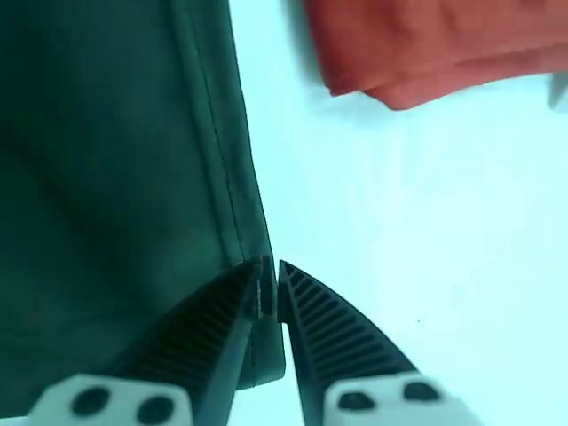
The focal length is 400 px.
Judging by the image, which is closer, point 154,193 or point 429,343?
point 154,193

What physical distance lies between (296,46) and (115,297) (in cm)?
11.3

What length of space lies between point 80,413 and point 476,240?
137 millimetres

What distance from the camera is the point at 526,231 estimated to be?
0.151 meters

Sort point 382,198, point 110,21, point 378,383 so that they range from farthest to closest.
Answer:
point 382,198 → point 110,21 → point 378,383

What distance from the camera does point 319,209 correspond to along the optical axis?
0.496ft

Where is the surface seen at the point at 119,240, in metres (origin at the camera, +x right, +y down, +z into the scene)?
(-0.063, 0.010, 0.146)

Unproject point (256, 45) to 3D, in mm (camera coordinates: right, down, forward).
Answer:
(-12, -56, 133)

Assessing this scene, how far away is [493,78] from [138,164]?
0.118 meters

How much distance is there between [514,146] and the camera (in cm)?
14.1

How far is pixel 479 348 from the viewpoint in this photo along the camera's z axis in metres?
0.169

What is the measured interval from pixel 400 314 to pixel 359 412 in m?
0.098

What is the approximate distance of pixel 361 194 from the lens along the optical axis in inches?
5.86

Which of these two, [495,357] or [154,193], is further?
[495,357]

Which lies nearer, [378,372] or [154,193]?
[378,372]

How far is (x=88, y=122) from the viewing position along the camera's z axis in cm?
13.3

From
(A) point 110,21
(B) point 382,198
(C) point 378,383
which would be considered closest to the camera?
(C) point 378,383

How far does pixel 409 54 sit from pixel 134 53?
8.4 cm

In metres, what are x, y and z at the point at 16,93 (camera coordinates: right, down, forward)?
(-0.089, -0.039, 0.129)

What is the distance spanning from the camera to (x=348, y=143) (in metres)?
0.143

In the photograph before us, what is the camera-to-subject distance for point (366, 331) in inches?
3.85

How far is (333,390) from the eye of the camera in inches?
3.01

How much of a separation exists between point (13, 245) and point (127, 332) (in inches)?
2.04
